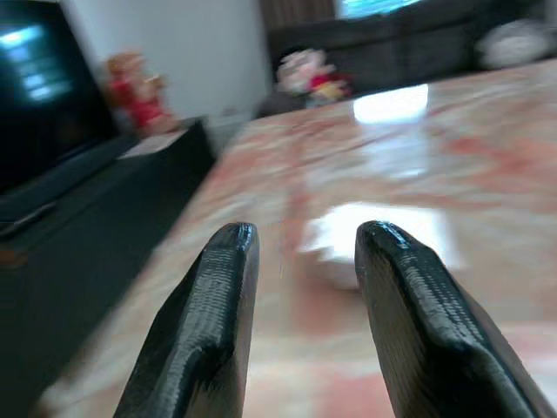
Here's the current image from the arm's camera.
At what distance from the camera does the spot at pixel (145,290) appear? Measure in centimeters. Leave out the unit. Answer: 33.4
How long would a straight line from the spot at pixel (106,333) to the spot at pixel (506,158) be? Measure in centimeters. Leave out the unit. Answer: 45.1
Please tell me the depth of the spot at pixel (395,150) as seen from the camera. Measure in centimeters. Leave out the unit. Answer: 50.6
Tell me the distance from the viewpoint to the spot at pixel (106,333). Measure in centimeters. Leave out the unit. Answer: 29.2
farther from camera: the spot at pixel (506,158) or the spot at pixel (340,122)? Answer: spot at pixel (340,122)
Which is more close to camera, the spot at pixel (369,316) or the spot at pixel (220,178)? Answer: spot at pixel (369,316)
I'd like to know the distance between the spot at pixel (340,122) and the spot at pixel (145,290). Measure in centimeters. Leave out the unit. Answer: 52.7
